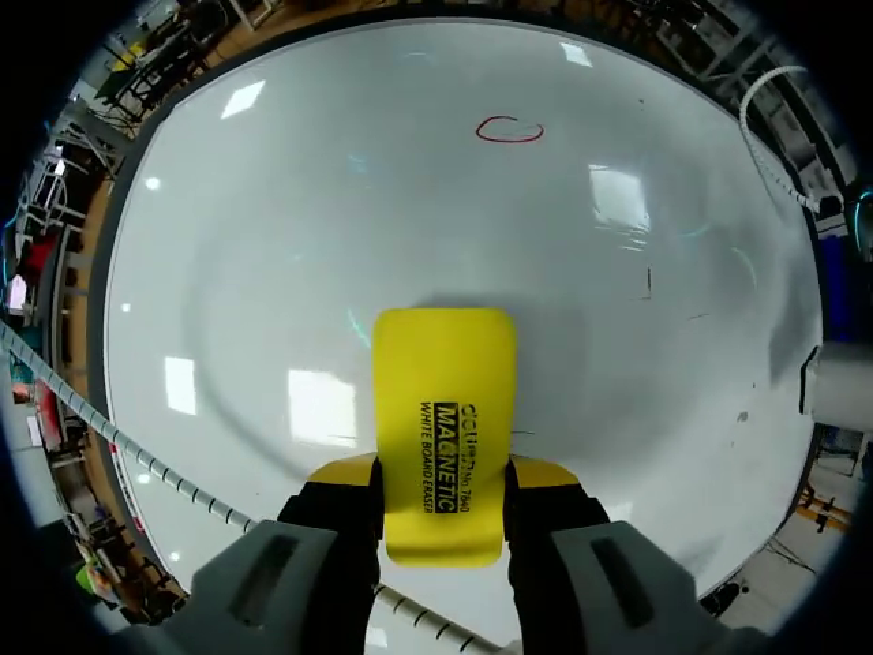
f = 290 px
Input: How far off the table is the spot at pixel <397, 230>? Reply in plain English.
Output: Its height is 0.0 inches.
